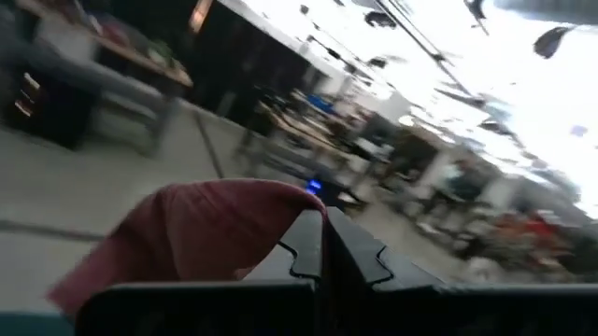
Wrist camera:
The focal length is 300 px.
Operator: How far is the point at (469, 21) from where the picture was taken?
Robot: 312.2 cm.
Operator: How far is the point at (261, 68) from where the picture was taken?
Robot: 459.7 cm.
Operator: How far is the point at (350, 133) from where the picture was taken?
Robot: 440.9 cm.
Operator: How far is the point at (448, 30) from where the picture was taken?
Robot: 340.2 cm.
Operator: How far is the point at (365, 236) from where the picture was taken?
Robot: 8.0 cm.
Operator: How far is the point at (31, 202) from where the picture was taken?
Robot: 177.7 cm.
